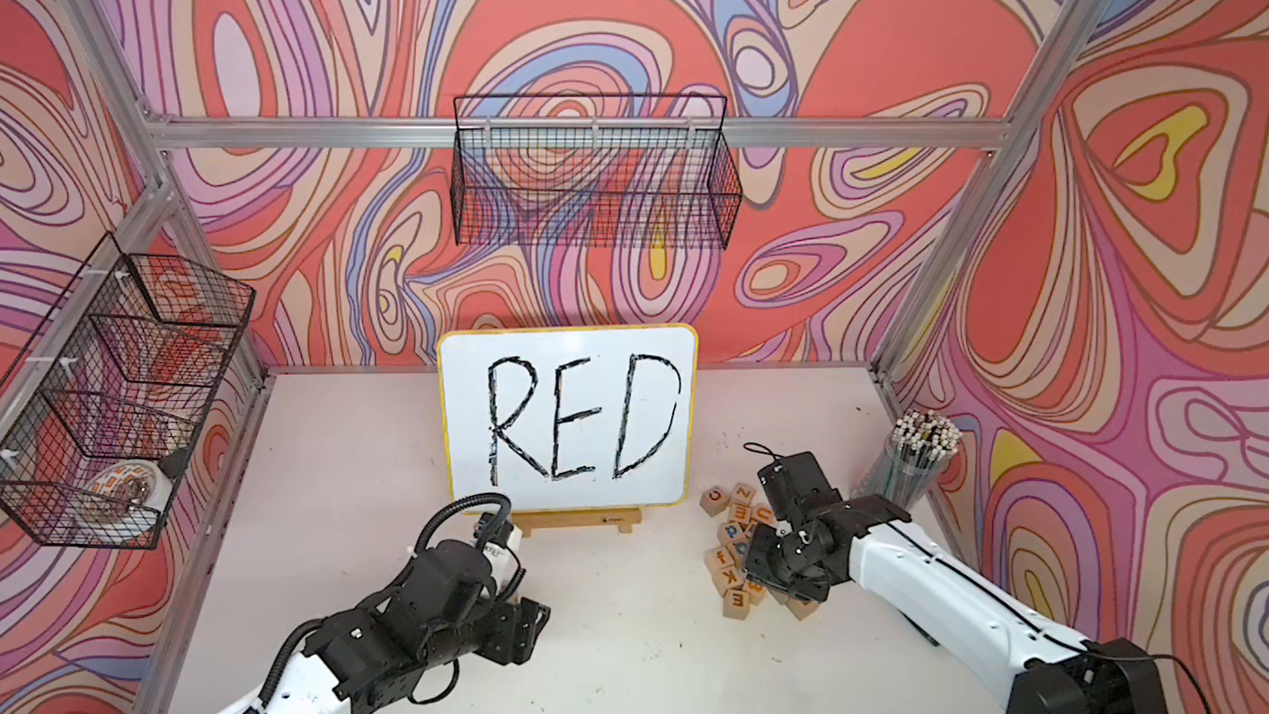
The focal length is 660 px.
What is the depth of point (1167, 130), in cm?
70.3
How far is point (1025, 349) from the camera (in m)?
0.904
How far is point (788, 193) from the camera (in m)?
1.009
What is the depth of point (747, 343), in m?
1.230
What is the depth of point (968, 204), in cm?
100.0
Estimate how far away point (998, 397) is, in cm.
95.2
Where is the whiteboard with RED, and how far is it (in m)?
(536, 419), 0.914 m
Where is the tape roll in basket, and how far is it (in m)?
(146, 483), 0.737 m
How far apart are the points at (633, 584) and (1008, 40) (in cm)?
86.2
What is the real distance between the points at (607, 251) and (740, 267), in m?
0.229
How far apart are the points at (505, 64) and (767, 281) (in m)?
0.555
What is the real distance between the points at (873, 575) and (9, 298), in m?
0.901
